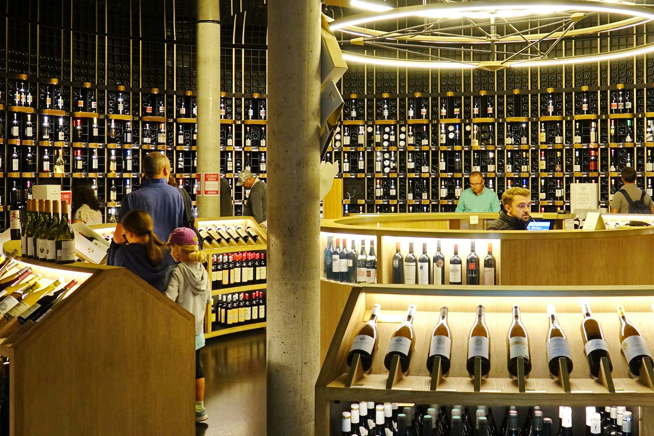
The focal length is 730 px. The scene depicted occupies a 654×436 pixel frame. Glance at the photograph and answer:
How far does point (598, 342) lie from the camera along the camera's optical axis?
98.1 inches

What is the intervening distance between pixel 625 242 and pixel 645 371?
322 centimetres

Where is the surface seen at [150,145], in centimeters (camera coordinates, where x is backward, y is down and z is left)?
(-1122, -110, 260)

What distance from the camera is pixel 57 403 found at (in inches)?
136

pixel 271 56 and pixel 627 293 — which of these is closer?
pixel 627 293

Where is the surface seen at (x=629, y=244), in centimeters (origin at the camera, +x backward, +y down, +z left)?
(-532, 21, -229)

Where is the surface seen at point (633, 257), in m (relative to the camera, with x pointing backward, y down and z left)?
(-5.35, 0.31, -2.33)

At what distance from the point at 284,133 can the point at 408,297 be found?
1779 mm

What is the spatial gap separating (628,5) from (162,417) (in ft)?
12.2

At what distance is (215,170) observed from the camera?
33.6 feet

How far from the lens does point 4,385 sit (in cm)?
360

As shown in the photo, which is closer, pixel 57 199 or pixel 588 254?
pixel 57 199

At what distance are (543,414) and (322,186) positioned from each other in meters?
2.74

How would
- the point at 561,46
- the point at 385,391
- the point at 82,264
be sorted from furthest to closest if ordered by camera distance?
the point at 561,46, the point at 82,264, the point at 385,391

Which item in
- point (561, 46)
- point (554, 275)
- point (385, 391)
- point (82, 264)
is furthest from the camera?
point (561, 46)

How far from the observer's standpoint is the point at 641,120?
1034 centimetres

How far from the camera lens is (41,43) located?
1015 cm

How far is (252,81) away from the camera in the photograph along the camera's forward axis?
1208 centimetres

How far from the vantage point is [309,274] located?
14.5 feet

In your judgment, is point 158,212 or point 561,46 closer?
point 158,212

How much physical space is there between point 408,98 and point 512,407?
9752 mm

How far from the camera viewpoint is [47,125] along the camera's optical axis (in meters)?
10.0

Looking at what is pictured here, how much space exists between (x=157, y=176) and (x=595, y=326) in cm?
353
